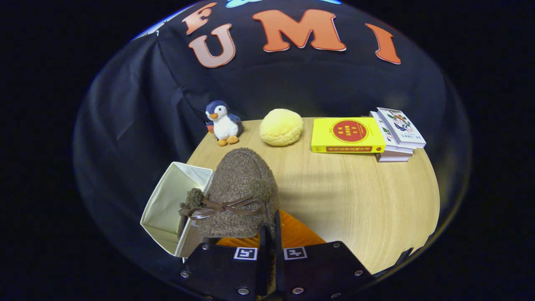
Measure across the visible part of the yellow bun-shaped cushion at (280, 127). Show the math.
True size ≈ 16.4 cm
Edge pixels: (259, 127), (303, 127)
Apparent size = 303 - 259 = 44 px
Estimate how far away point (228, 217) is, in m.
0.11
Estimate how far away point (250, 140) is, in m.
0.61
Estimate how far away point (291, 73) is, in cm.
51.6
